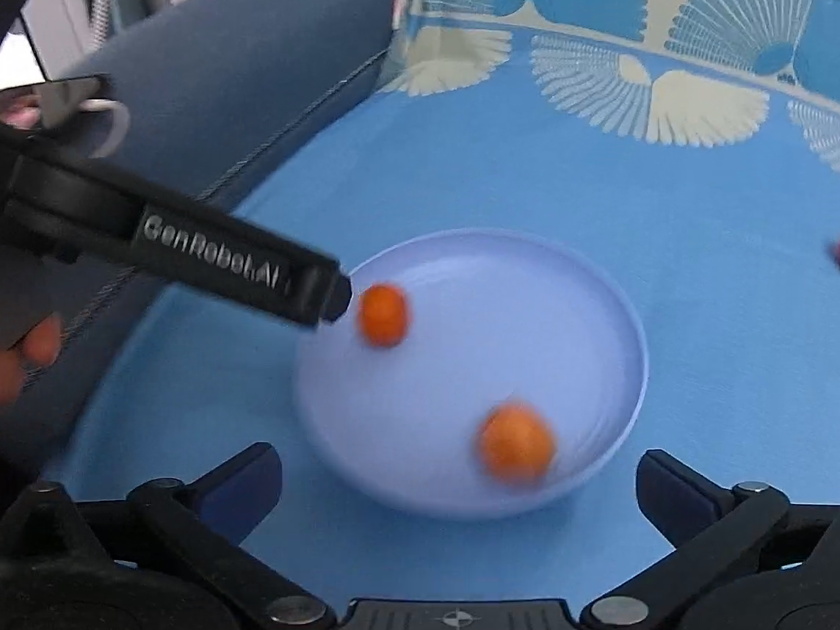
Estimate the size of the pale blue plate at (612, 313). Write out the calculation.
Physical span ≈ 19.7 cm
Edge pixels: (296, 374), (646, 374)
Span in pixels = 646 − 296 = 350 px
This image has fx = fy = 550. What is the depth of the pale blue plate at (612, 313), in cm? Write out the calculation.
Distance from the camera = focal length × physical span ÷ span in pixels = 550 × 19.7 ÷ 350 = 31.0 cm
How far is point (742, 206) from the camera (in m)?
0.413
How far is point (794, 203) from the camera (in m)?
0.411
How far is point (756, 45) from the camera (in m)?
0.485
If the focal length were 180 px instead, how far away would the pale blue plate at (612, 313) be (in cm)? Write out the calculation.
Distance from the camera = focal length × physical span ÷ span in pixels = 180 × 19.7 ÷ 350 = 10.1 cm
